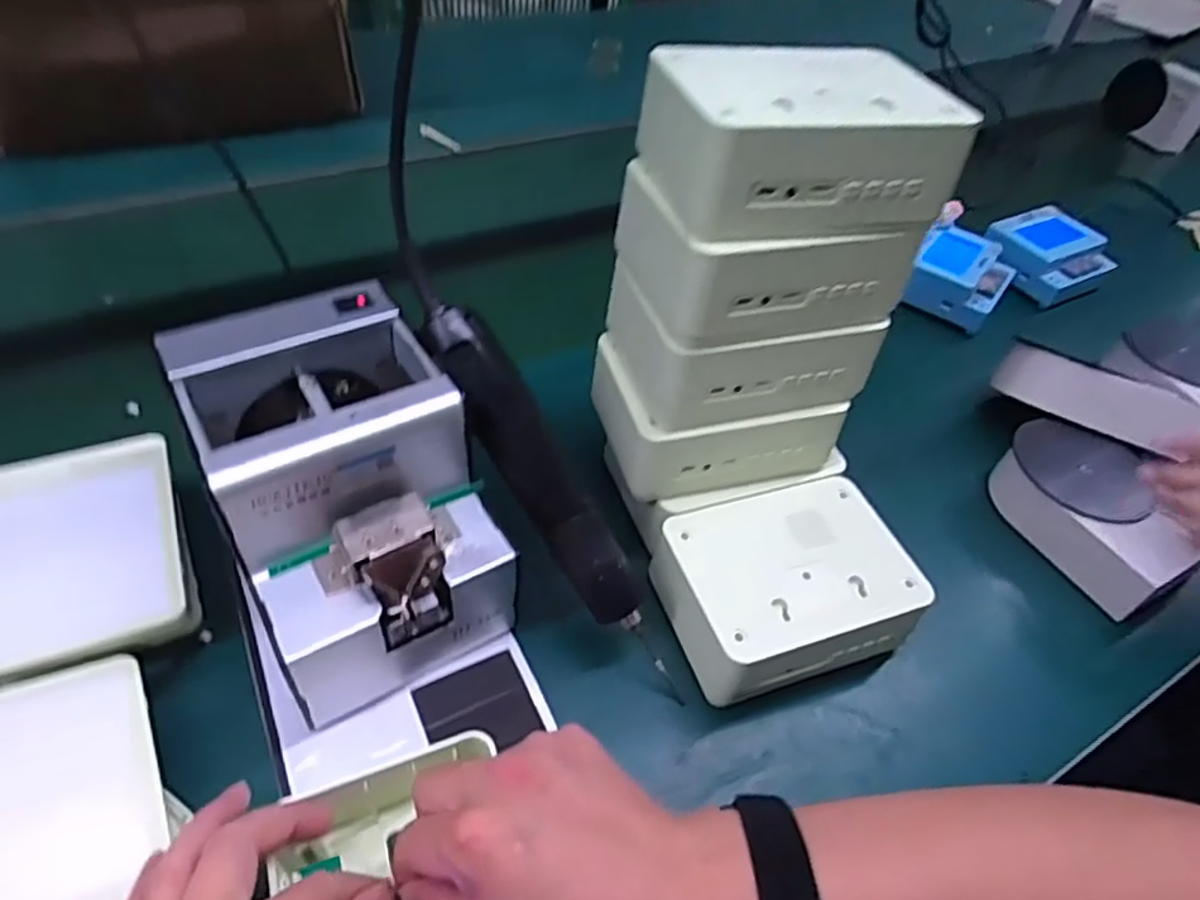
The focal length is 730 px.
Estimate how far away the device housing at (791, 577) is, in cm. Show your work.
Edges: (669, 624), (903, 546)
Physical size: about 15.3 cm
Size in the image = sqrt((903 - 669)^2 + (624 - 546)^2) = 247 px
Distance = focal length * physical size / size in the image = 730 * 15.3 / 247 = 45.2 cm
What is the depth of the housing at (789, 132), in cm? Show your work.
Edges: (636, 143), (974, 143)
Physical size: about 17.1 cm
Size in the image = 974 - 636 = 338 px
Distance = focal length * physical size / size in the image = 730 * 17.1 / 338 = 36.9 cm
